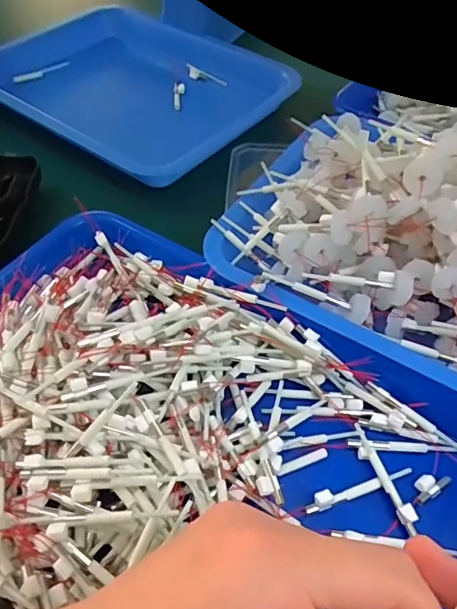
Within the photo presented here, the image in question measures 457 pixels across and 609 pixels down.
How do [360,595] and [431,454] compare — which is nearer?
[360,595]

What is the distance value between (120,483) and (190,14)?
1.783 ft

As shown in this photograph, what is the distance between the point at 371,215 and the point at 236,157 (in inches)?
7.47

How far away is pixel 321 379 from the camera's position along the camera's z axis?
294 mm

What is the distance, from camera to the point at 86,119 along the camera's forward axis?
499 millimetres

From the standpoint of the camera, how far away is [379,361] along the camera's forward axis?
294mm

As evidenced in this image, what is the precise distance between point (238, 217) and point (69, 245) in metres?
0.120

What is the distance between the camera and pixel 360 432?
0.899 ft

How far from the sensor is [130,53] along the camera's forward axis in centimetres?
59.0

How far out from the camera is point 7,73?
526 millimetres

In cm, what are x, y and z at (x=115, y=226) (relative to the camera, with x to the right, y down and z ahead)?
(-8.1, -5.6, 35.5)

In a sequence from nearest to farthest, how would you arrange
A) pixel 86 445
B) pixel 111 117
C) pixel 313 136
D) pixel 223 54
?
pixel 86 445 < pixel 313 136 < pixel 111 117 < pixel 223 54

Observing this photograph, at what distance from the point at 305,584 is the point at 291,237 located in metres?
0.231

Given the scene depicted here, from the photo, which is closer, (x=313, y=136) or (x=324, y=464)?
(x=324, y=464)

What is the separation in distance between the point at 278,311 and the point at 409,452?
11.0 centimetres

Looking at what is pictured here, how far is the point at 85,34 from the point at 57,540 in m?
0.575

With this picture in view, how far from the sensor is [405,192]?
0.302m

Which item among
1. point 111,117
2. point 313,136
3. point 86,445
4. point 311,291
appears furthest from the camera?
point 111,117

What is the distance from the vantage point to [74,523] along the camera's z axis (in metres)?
0.216

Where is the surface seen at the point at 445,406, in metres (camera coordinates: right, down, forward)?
(0.124, 0.059, 0.284)

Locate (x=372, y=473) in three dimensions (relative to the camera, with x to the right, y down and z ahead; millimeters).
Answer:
(77, 91, 263)

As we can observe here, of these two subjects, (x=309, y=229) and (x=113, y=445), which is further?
(x=309, y=229)

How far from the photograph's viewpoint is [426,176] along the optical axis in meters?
0.290
